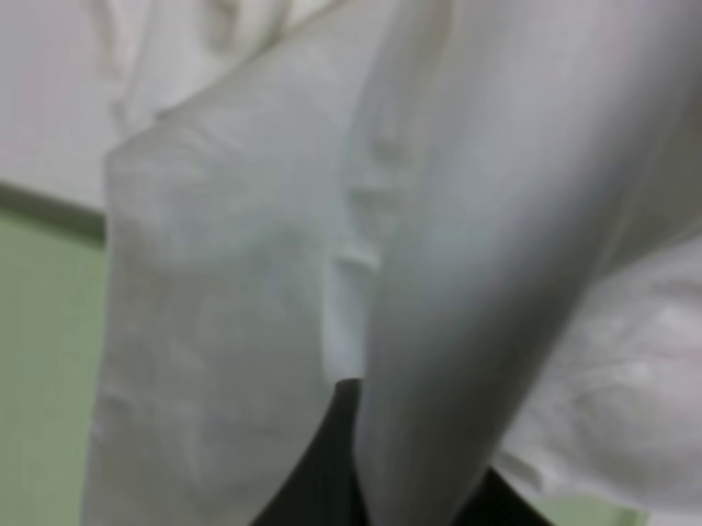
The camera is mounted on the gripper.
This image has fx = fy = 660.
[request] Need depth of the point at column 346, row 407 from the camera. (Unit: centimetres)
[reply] 10.8 cm
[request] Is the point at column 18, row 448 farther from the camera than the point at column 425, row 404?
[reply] Yes
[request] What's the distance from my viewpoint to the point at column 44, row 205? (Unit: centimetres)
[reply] 25.0 cm
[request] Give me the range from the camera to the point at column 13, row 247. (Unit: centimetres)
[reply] 25.8 cm
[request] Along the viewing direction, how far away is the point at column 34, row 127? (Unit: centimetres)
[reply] 23.5 cm
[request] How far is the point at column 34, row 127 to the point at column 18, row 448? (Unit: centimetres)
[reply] 15.1 cm
